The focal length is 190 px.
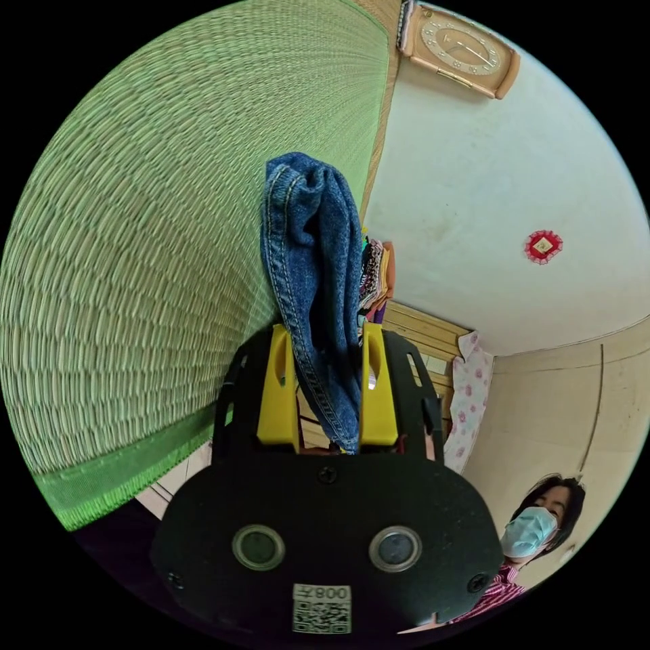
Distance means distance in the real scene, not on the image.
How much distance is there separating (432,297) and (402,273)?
16.58 inches

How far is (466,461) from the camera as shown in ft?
4.78

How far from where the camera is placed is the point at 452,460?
1439 mm

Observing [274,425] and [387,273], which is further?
[387,273]

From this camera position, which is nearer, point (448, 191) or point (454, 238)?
point (448, 191)

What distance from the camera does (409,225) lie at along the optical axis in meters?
0.97

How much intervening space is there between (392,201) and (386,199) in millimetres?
32

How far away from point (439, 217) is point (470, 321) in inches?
54.03

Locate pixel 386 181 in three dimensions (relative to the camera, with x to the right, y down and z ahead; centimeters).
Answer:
(29.3, -75.2, 74.5)

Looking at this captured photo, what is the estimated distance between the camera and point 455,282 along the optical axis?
4.225 feet

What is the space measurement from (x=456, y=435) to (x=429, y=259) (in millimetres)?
1690

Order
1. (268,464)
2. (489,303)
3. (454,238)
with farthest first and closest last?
(489,303) → (454,238) → (268,464)

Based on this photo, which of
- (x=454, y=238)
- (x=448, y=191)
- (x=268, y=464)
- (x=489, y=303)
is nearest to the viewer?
(x=268, y=464)

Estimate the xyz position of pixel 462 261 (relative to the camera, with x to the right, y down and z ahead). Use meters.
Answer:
(0.911, -0.484, 1.047)

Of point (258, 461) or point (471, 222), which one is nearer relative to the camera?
point (258, 461)

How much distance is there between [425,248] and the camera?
1.10 meters

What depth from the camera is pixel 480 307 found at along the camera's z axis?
1.42 metres

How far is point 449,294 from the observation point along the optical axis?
4.819 feet

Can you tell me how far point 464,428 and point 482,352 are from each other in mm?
966

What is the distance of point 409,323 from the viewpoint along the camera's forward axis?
1.91 metres

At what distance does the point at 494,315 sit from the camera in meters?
1.42

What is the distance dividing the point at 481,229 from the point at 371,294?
772mm

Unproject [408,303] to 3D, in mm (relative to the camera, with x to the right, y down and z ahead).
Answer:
(847, -305, 1888)
